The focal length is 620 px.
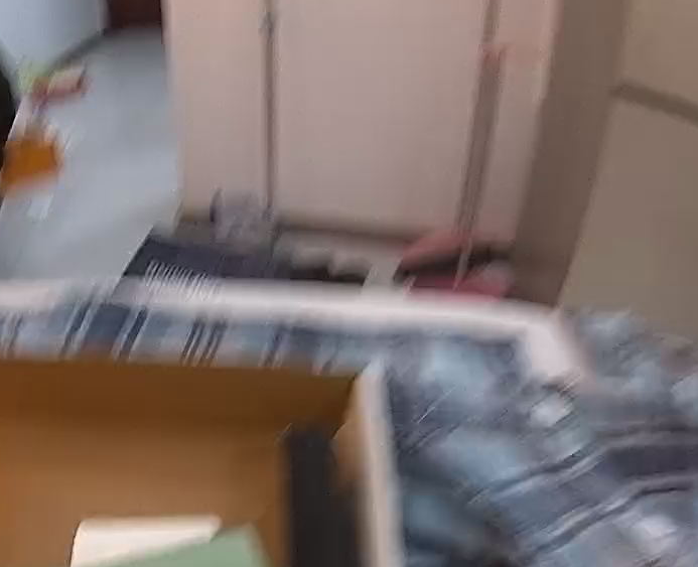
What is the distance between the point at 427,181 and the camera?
165.4cm

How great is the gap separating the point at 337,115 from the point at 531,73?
0.51 metres

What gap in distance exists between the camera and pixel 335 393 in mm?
236

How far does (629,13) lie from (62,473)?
1.11 meters

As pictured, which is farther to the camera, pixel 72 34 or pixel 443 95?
pixel 72 34

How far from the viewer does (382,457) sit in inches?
7.80

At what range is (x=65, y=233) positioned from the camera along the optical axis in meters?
1.77

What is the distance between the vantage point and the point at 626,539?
0.702 ft

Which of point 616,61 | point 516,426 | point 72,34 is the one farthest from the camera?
point 72,34

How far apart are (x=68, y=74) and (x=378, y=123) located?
222.3 cm

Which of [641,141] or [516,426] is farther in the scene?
[641,141]

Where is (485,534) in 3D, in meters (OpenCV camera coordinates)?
(0.053, 0.087, 0.207)

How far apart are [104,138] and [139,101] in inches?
18.39

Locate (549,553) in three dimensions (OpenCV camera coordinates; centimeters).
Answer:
(7.1, 8.5, 18.7)

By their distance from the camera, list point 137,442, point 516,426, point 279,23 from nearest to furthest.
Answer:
point 137,442
point 516,426
point 279,23

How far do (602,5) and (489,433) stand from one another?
44.36 inches

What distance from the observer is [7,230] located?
5.809 ft

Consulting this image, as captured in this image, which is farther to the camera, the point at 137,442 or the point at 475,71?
the point at 475,71

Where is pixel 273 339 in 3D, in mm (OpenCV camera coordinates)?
(-38, 28, 307)

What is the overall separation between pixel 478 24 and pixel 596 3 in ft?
1.19

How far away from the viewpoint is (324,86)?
152.4cm

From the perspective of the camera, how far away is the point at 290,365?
0.23 m

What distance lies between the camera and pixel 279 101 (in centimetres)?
155.4
